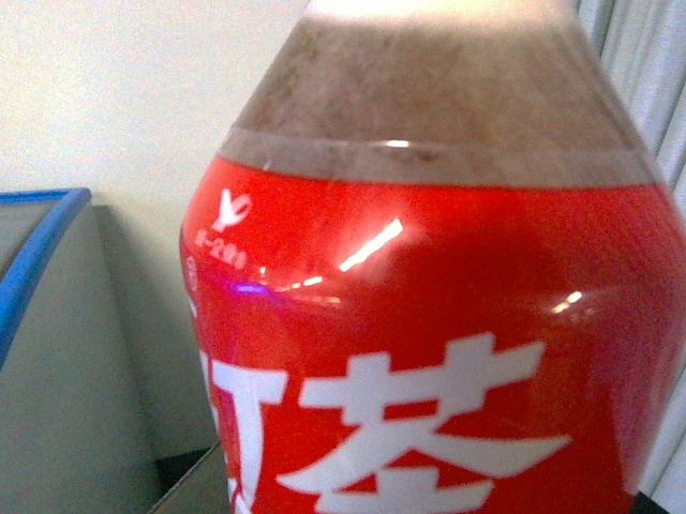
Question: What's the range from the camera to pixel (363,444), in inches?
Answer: 4.7 in

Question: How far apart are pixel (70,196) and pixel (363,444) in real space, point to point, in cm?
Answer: 72.5 cm

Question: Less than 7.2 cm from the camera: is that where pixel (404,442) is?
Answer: No

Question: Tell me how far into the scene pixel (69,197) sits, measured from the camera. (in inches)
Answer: 26.3 in

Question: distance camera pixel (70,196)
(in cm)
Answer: 67.3 cm

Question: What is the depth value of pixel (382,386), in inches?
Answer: 5.0 in

